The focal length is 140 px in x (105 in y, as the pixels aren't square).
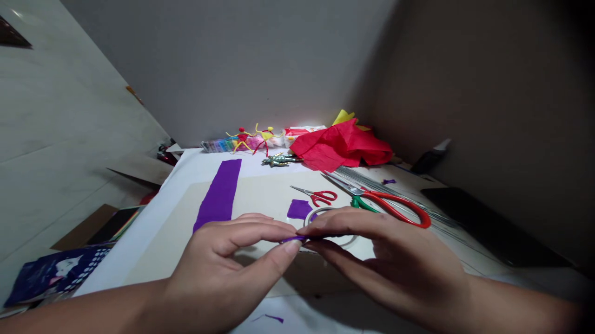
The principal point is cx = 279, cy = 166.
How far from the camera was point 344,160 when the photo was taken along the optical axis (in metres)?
0.427

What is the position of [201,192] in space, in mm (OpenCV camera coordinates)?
(-190, 83, 352)

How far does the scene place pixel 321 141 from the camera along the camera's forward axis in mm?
454

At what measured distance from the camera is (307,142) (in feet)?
1.511

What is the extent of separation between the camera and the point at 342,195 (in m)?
0.389

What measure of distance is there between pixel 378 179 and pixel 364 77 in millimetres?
447

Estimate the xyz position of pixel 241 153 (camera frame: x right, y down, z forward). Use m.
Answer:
(-0.144, -0.066, 0.537)

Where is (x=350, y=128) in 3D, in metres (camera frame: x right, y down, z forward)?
(0.200, -0.146, 0.411)

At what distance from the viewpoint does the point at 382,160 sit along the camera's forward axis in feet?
1.200

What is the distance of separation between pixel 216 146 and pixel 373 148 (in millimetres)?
512

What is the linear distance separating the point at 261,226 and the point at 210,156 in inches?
19.66

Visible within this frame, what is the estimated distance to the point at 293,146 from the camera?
0.478 meters

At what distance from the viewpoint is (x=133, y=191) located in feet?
4.021

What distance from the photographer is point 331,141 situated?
448 millimetres

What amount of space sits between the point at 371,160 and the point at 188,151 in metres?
0.661

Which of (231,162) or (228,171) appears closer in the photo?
(228,171)

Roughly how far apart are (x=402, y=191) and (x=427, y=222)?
0.086 meters

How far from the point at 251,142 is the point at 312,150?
233 mm

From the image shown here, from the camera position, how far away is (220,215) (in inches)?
11.22
